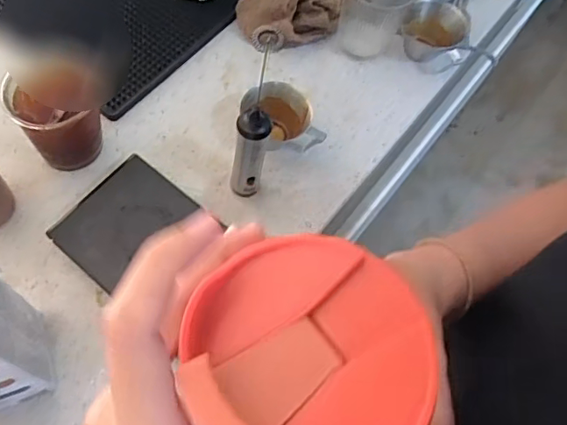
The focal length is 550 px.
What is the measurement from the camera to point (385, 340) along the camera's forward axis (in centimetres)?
17.9

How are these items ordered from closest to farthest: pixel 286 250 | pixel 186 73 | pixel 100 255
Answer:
pixel 286 250, pixel 100 255, pixel 186 73

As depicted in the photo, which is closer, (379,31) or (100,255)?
(100,255)

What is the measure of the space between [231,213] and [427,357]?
0.39 m

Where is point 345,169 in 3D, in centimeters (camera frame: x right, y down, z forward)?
(6.2, -4.6, 59.2)

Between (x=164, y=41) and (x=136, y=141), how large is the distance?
0.449ft

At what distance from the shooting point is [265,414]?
0.17m

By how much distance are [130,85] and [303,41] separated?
8.18 inches

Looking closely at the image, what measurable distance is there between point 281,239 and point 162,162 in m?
0.40

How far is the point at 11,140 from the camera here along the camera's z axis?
54.7 centimetres

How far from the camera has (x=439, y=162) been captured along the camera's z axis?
141.4 cm

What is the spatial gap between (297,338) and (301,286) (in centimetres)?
1.7

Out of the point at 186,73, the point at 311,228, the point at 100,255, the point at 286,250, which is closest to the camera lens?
the point at 286,250

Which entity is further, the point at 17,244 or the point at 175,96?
the point at 175,96

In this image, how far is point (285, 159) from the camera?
23.24 inches

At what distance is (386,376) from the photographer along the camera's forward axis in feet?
0.57

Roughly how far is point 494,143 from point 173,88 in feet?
3.82

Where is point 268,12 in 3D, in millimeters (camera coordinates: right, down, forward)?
(-19, -227, 614)

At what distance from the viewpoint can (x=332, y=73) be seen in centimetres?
63.8

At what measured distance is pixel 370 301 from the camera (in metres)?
0.18

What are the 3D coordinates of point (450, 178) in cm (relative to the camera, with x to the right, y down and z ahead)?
(40.6, -8.9, 145.2)

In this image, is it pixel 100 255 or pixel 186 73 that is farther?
pixel 186 73

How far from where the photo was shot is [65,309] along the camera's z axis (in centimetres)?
49.1
